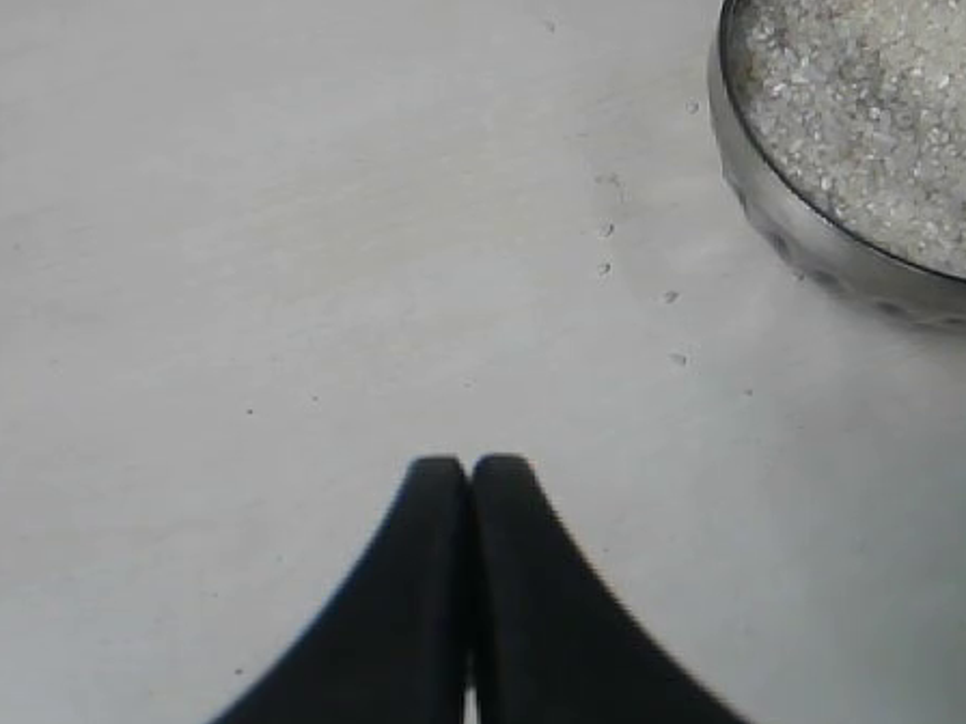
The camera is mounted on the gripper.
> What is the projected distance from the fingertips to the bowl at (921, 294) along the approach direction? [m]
About 0.152 m, forward only.
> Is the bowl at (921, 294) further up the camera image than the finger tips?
Yes.
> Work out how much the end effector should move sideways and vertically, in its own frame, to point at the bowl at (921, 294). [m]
Move 0.118 m right and 0.033 m down.
